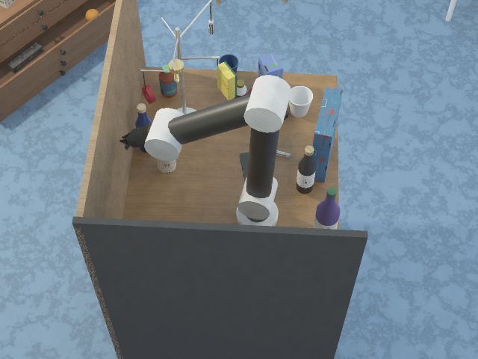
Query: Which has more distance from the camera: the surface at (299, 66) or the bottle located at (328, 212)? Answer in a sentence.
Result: The surface at (299, 66), it's more distant.
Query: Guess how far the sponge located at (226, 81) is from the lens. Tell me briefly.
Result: Somewhere near 2.7 m.
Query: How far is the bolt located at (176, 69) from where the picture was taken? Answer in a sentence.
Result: It's 2.5 m away.
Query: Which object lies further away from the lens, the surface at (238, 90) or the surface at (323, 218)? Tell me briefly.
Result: The surface at (238, 90), by depth.
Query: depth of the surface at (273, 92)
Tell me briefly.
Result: Approximately 2.2 m.
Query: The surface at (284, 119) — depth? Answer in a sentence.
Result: The depth is 3.0 m.
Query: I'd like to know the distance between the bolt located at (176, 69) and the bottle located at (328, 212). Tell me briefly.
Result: Best guess: 0.6 m.
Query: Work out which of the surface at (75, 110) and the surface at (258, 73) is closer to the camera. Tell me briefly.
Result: The surface at (258, 73), it seems.
